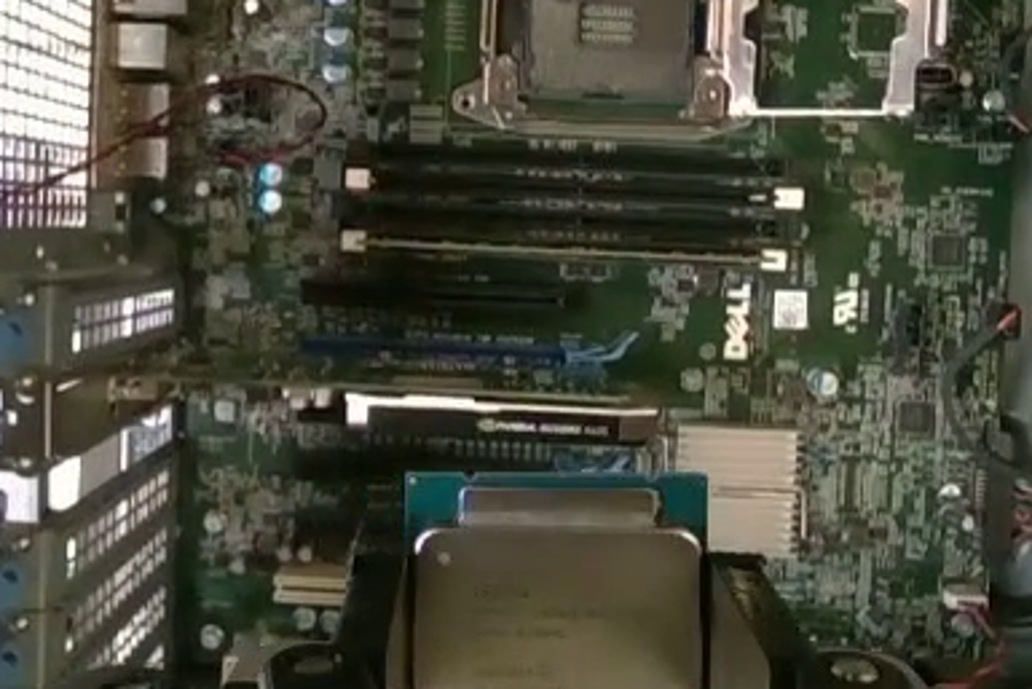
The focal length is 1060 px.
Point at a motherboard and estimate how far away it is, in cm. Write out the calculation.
Position in the image: (591, 146)
Endpoints: (151, 211), (1006, 211)
Span in pixels = 1006 − 151 = 855 px
Actual span ≈ 29.5 cm
Depth = focal length × actual span ÷ span in pixels = 1060 × 29.5 ÷ 855 = 36.6 cm
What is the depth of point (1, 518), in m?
0.263
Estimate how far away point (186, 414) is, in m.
0.373
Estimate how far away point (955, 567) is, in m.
0.369
